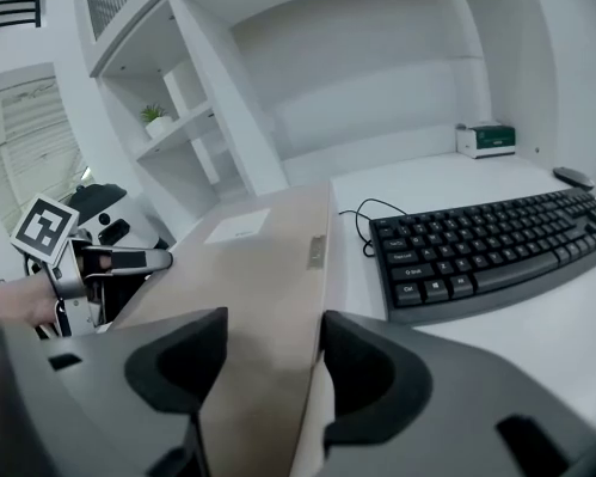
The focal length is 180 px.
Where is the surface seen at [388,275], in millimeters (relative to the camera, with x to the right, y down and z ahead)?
(87, 36, 165)

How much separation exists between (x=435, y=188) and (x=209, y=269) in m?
0.397

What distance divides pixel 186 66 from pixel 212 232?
61.8 centimetres

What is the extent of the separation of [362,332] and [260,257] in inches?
3.69

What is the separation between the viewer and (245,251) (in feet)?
0.491

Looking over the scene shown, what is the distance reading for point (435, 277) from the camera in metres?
0.142

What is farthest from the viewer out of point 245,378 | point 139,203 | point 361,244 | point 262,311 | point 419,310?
point 139,203

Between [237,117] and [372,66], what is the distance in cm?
41.1

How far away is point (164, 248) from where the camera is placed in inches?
32.53

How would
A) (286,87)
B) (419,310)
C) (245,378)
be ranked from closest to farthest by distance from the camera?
(245,378) < (419,310) < (286,87)

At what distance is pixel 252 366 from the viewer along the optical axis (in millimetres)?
87

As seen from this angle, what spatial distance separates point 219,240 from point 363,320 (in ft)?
0.504

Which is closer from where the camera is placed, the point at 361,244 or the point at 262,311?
the point at 262,311

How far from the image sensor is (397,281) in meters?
0.155

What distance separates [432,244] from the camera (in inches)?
6.63

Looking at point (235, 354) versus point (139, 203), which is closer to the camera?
point (235, 354)

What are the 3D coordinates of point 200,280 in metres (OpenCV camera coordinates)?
(-0.082, 0.037, 0.138)

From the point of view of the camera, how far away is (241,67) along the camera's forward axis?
32.2 centimetres

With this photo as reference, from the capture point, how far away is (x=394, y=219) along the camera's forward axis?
0.221 m

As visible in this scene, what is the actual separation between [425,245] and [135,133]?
0.606m

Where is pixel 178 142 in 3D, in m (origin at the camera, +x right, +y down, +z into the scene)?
(-0.325, -0.262, 0.391)

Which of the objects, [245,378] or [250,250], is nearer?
[245,378]

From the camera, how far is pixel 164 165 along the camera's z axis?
0.385 m
